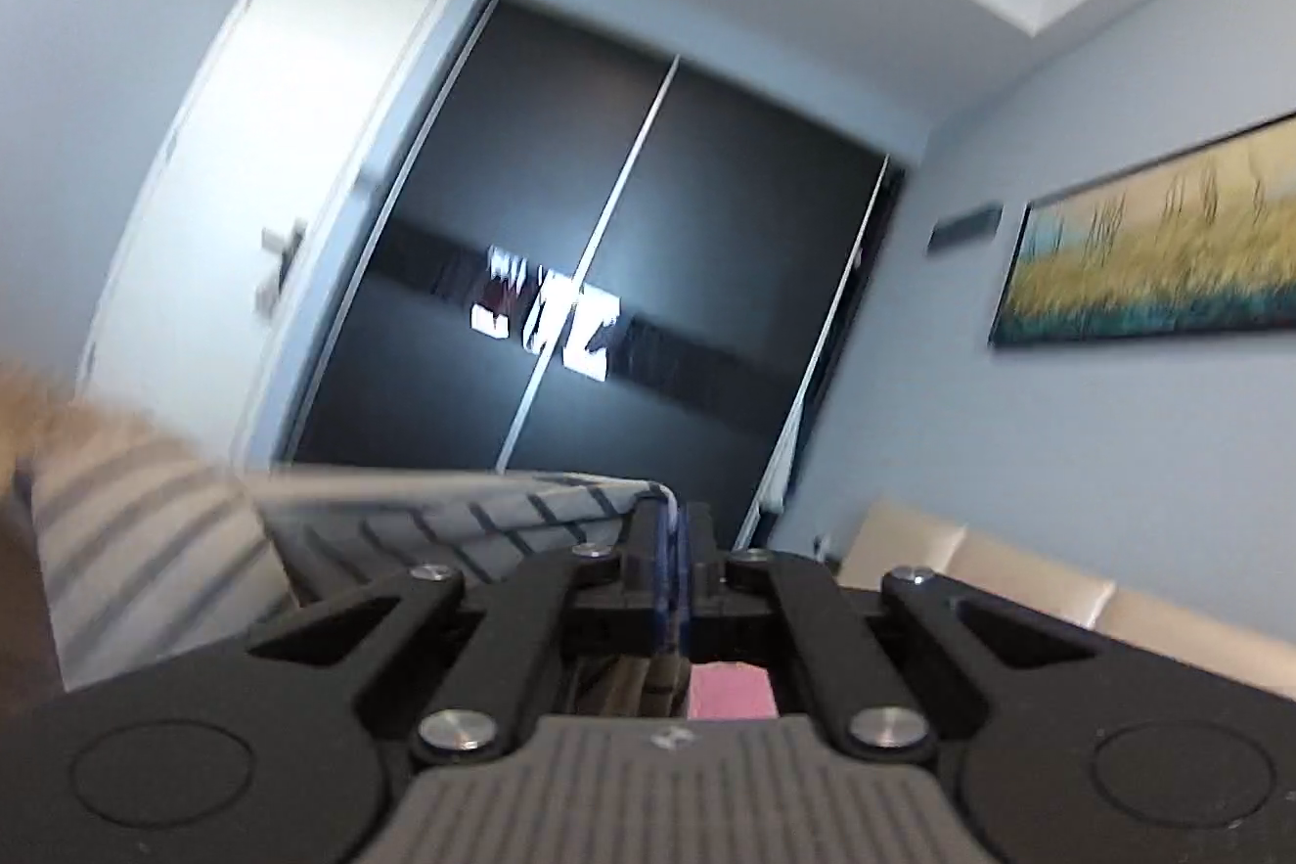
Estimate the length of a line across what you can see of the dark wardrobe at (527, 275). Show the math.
Real size: about 150.1 cm
Edge pixels: (380, 214), (801, 388)
Size in the image = sqrt((801 - 380)^2 + (388 - 214)^2) = 456 px
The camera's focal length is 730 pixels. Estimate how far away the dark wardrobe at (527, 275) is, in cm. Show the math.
Distance = focal length * real size / size in the image = 730 * 150.1 / 456 = 240.3 cm
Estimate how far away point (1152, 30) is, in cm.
134.4
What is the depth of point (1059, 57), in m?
1.77
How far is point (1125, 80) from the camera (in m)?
1.41
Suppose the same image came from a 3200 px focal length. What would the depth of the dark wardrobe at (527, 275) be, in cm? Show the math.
Distance = focal length * real size / size in the image = 3200 * 150.1 / 456 = 1053.3 cm
